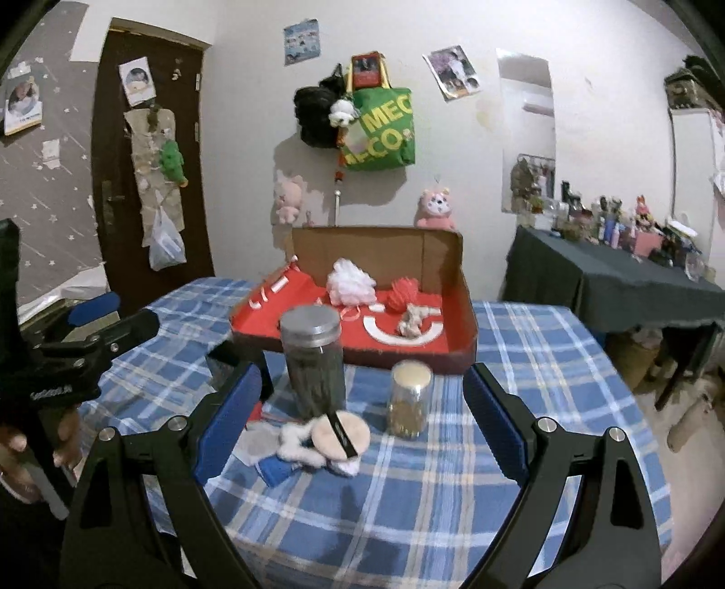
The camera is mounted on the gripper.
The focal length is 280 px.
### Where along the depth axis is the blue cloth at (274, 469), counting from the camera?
The blue cloth at (274, 469) sits about 8.3 in away.

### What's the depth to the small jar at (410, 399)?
The small jar at (410, 399) sits about 9.3 in away.

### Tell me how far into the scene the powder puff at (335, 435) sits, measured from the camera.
Maybe 9.0 in.

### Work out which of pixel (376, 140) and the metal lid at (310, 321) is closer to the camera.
Should be the metal lid at (310, 321).

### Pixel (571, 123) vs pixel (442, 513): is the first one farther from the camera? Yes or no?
Yes

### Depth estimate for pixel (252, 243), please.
63.3 in from the camera.

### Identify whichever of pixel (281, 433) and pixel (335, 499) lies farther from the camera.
pixel (281, 433)

